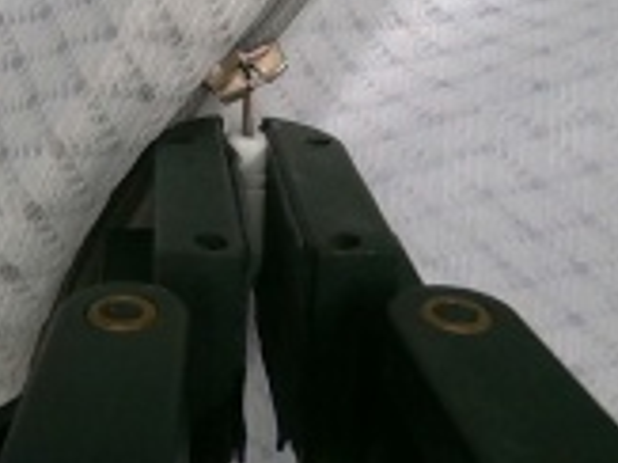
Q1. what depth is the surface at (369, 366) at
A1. 2.9 in.

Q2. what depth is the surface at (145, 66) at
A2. 3.7 in.

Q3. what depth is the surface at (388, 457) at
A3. 2.8 in.

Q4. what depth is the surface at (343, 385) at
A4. 2.9 in.

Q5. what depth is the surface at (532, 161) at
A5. 5.4 in.

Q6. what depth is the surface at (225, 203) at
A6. 3.2 in.

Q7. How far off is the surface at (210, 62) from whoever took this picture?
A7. 3.9 in.

